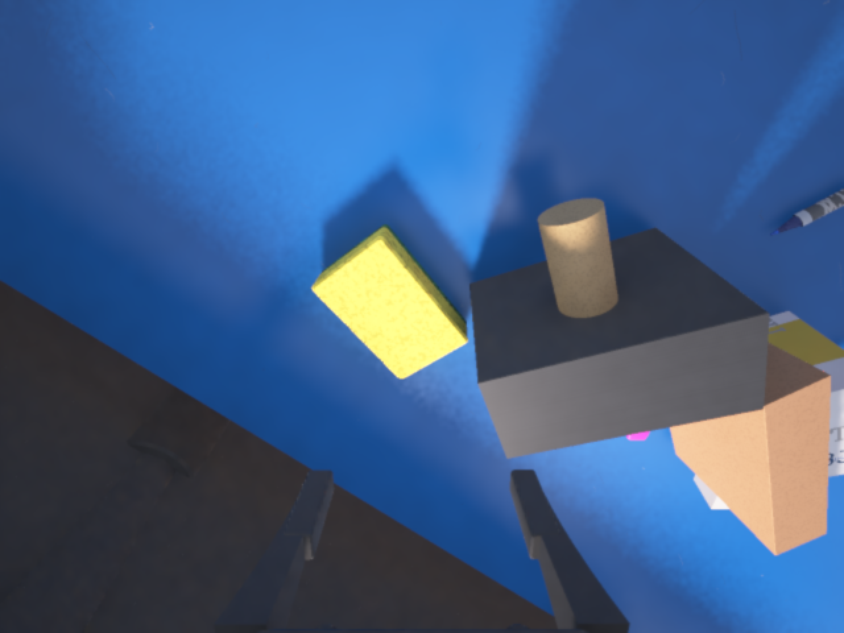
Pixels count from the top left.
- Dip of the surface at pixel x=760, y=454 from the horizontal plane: 76 degrees
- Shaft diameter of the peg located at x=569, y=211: 3.3 centimeters
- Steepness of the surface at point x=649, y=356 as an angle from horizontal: 0 degrees
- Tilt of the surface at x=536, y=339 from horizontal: 90 degrees
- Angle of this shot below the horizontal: 59 degrees
